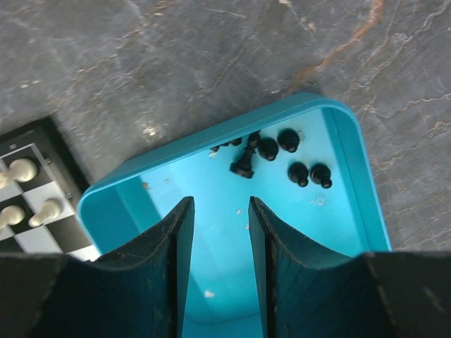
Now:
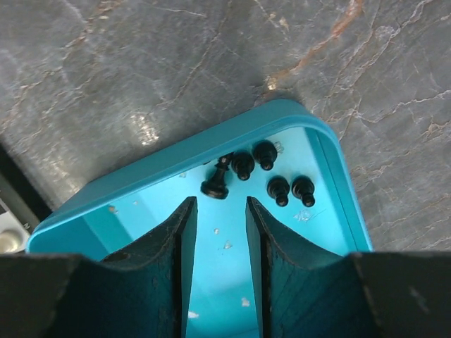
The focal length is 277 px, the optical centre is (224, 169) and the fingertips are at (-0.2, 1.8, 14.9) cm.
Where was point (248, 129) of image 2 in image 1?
[274, 113]
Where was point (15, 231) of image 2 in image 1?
[58, 200]
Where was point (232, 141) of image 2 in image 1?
[258, 122]
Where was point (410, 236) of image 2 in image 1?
[416, 226]
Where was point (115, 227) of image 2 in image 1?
[144, 199]
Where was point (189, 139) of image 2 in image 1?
[221, 123]
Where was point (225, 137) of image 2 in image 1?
[252, 120]
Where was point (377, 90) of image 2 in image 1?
[390, 89]
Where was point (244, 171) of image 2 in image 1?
[270, 153]
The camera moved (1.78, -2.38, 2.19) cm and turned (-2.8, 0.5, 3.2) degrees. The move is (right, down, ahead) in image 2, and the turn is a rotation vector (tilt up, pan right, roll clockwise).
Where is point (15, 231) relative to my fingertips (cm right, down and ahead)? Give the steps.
In image 1: (58, 200)
Lens distortion: small
Without the rotation = (58, 200) rotated by (2.8, -0.5, -3.2) degrees = (57, 196)
Parallax in x = 57 - 15 = 42 px
Pixels from centre = 57 - 224 = -167 px
Depth = (focal length * move right - pixels from centre * move ahead) / parallax = (277 * 1.78 - (-167) * 2.19) / 42 = (493.06 - (-365.73)) / 42 = 858.79 / 42 = 20.4 cm
Right of the camera: about -15.6 cm
Down from the camera: about 4.7 cm
From the fingertips = (right, down, depth) - fingertips = (-15.6, 4.7, 20.4) - (-0.2, 1.8, 14.9) = (-15.4, 2.9, 5.5) cm
Between the fingers? no
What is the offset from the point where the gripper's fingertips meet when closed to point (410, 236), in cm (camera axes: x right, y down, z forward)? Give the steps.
In image 1: (416, 226)
Lens distortion: small
Without the rotation = (416, 226) rotated by (2.8, -0.5, -3.2) degrees = (413, 201)
Parallax in y = 201 - 236 = -35 px
Pixels from centre = 201 - 169 = 32 px
Depth = (focal length * move down - pixels from centre * move ahead) / parallax = (277 * (-2.38) - 32 * 2.19) / (-35) = (-659.26 - 70.08) / (-35) = -729.34 / (-35) = 20.8 cm
Right of the camera: about 14.2 cm
Down from the camera: about 5.2 cm
From the fingertips = (right, down, depth) - fingertips = (14.2, 5.2, 20.8) - (-0.2, 1.8, 14.9) = (14.4, 3.4, 5.9) cm
Between the fingers? no
